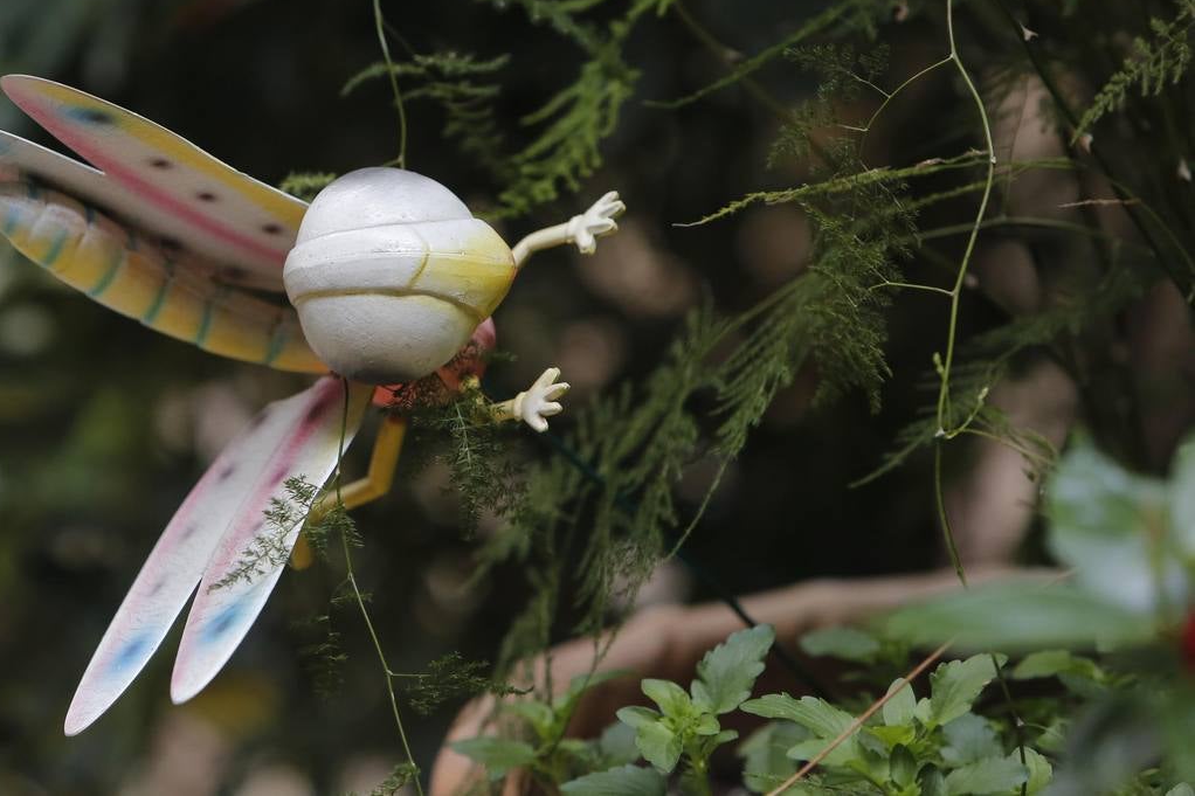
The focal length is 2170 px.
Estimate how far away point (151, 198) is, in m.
0.85
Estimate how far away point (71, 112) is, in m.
0.82
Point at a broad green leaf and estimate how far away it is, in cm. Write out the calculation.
Location: (1020, 618)
Opposite edges: (888, 618), (1153, 621)
Span in pixels = √((1153 - 888)² + (621 - 618)²) = 265 px
Actual span ≈ 7.0 cm
Depth = focal length · actual span / span in pixels = 2170 · 7.0 / 265 = 57.3 cm
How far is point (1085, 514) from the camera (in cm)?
58.7
